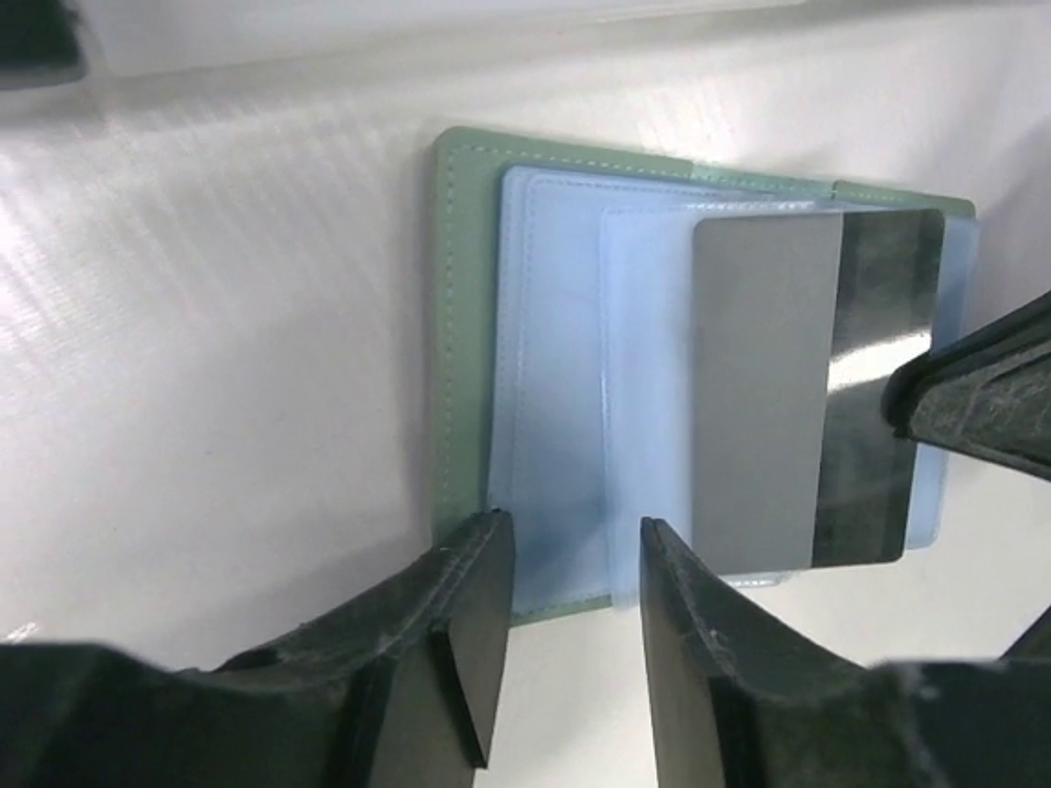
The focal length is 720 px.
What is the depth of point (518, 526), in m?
0.154
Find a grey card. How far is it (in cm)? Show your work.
Position in the image: (813, 303)
Edge pixels: (818, 215), (818, 565)
Apparent span = 565 - 215 = 350 px
Actual span ≈ 8.5 cm
Distance = focal length * actual span / apparent span = 720 * 8.5 / 350 = 17.5 cm
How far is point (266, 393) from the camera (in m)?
0.128
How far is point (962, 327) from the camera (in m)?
0.205
